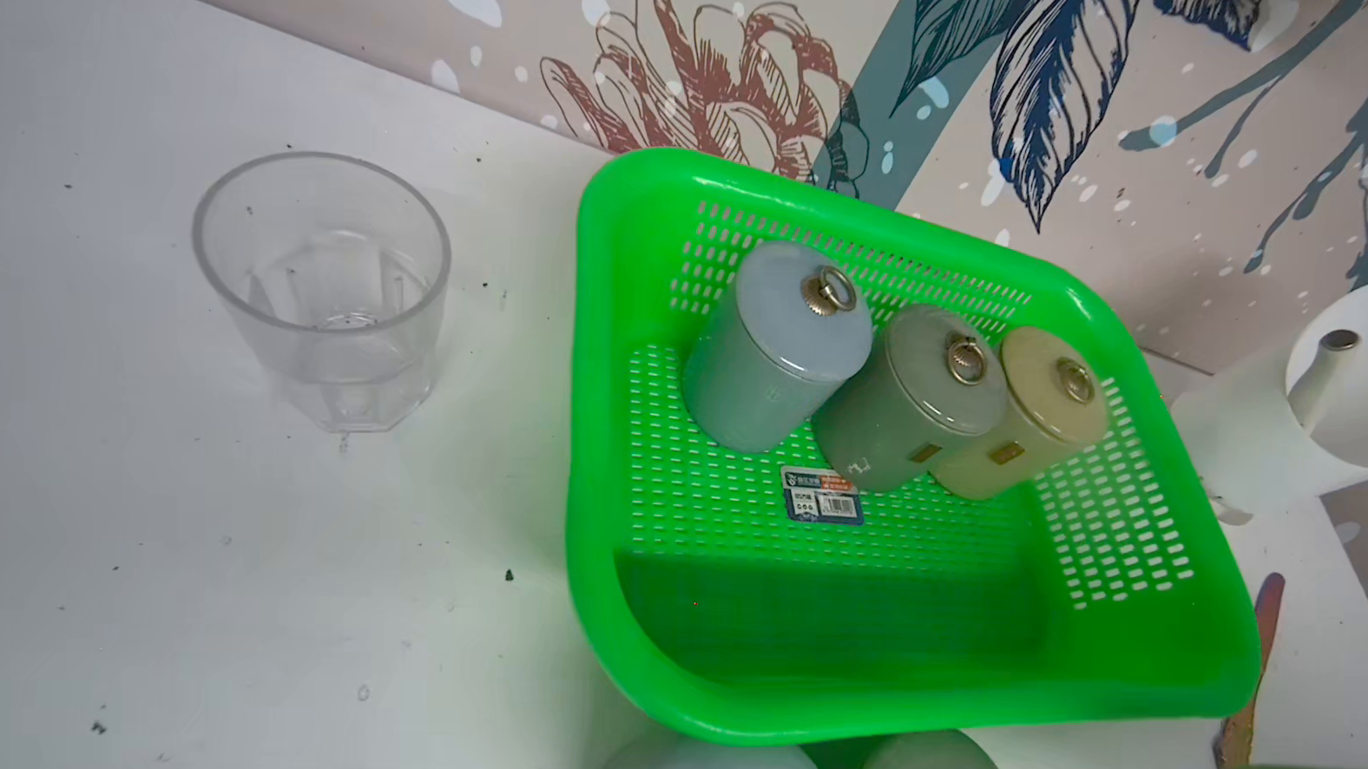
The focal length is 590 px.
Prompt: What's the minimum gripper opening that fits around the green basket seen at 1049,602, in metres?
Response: Around 0.26 m across.

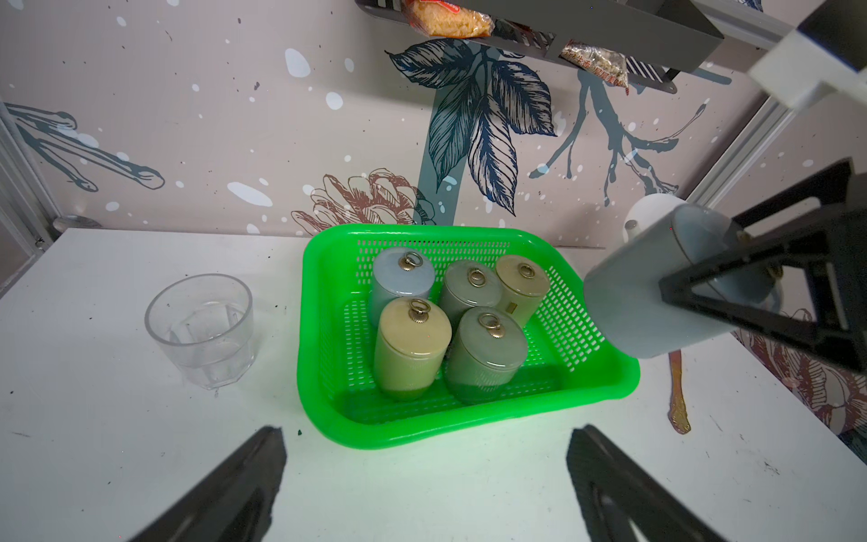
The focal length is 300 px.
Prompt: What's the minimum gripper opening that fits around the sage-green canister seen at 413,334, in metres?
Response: Around 0.07 m across.

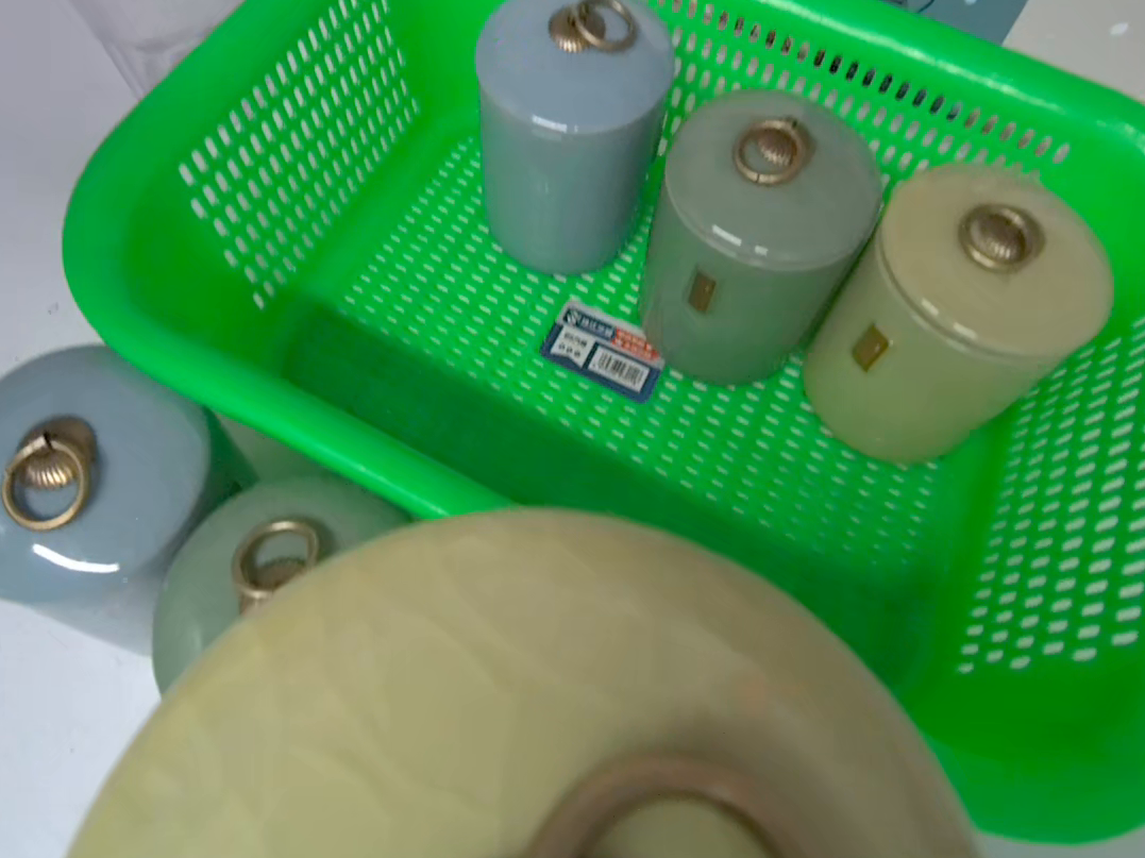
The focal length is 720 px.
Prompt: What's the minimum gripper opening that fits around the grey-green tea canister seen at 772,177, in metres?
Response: Around 0.07 m across.

